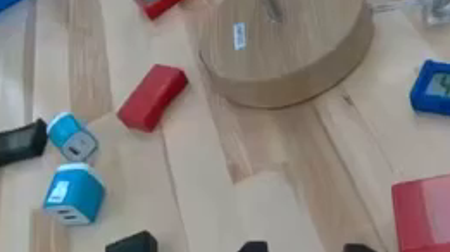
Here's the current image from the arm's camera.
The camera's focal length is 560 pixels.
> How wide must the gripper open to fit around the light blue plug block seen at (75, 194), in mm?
40 millimetres
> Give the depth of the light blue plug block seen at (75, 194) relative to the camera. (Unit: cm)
42.0 centimetres
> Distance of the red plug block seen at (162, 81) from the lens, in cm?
48.2 centimetres
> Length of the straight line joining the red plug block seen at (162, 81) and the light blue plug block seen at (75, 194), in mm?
125 millimetres
